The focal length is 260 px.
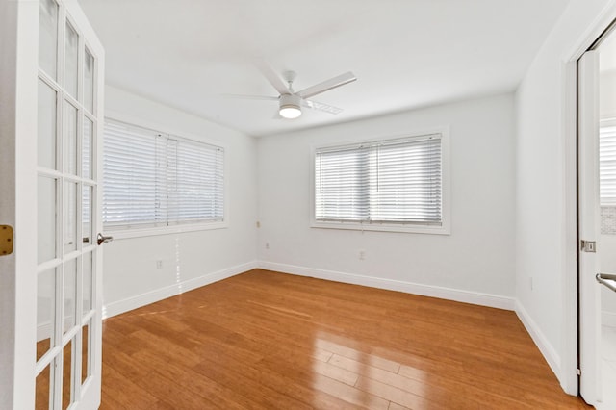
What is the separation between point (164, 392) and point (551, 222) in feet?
9.43

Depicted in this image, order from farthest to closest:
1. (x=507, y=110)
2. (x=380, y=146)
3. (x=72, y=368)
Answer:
(x=380, y=146) → (x=507, y=110) → (x=72, y=368)

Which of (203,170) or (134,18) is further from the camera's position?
(203,170)

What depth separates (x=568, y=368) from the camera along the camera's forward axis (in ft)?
5.37

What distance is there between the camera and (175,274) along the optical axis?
11.4 ft

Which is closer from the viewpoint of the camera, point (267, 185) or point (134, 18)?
point (134, 18)

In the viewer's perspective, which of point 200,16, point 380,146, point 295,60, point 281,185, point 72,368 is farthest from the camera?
point 281,185

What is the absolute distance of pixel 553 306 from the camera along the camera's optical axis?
6.11ft

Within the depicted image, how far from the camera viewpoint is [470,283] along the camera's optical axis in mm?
3111

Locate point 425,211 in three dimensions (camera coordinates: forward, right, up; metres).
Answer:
(3.38, 1.52, -0.08)

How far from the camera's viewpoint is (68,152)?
116 cm

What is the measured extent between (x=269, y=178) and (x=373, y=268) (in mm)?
2338

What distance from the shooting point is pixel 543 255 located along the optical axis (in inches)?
81.1

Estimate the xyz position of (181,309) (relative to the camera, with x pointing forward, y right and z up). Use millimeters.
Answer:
(2951, -1423, -1174)

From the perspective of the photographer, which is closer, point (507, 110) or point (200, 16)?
point (200, 16)

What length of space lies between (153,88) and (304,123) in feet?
6.54

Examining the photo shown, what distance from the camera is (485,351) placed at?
2086 mm

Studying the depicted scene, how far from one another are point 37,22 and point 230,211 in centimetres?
356

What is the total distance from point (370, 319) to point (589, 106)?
2.35 m

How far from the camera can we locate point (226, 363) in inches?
76.8

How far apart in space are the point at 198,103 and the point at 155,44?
1.19m

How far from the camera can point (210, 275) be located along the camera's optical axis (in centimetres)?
392

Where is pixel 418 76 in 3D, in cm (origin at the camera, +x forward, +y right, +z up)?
(254, 107, 125)
